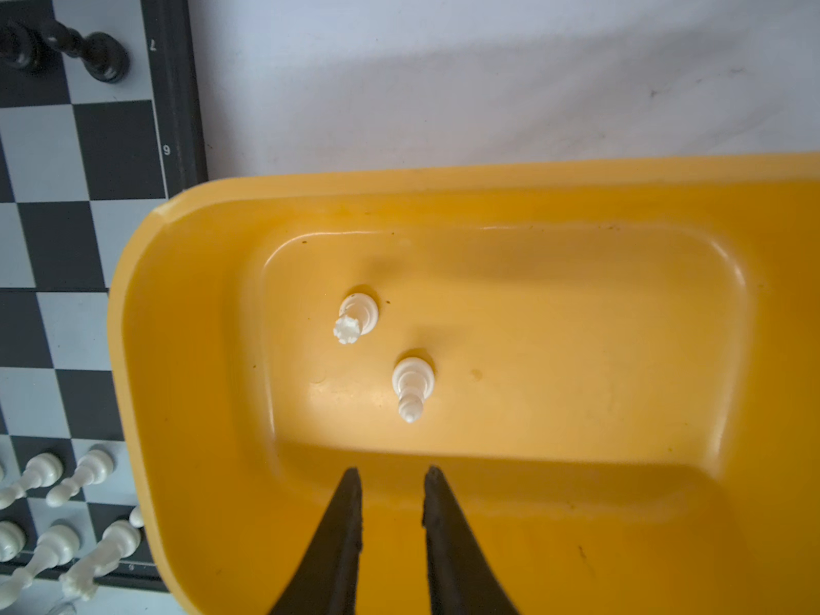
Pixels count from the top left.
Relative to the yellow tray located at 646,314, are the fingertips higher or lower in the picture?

lower

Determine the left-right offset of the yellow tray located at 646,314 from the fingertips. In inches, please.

4.4 inches to the right

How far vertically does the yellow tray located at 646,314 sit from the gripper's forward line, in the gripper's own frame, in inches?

0.5 inches up

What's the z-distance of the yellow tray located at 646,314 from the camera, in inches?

5.8 inches

